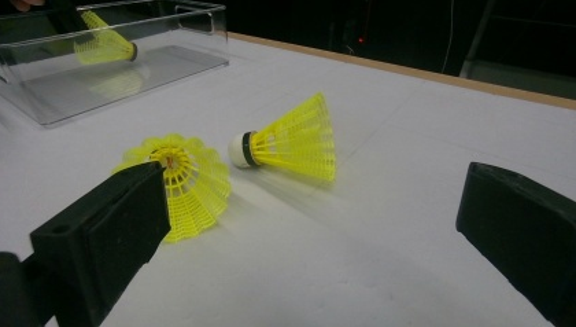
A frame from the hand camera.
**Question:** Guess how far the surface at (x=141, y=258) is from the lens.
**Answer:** That's 7.1 cm.

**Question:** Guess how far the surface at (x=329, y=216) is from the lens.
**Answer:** That's 19.5 cm.

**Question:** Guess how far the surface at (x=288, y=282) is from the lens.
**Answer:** That's 15.7 cm.

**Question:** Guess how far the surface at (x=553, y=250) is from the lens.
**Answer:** That's 6.4 cm.

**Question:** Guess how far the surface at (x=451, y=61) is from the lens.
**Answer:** That's 143.7 cm.

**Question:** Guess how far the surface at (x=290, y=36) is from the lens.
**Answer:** That's 156.5 cm.

